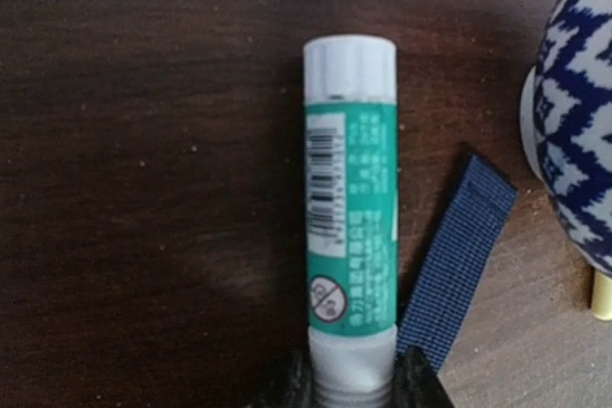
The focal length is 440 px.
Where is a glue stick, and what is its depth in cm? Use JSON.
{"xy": [352, 68], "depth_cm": 8.3}
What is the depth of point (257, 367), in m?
0.091
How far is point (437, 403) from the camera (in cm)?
6.8
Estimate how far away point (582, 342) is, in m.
0.164
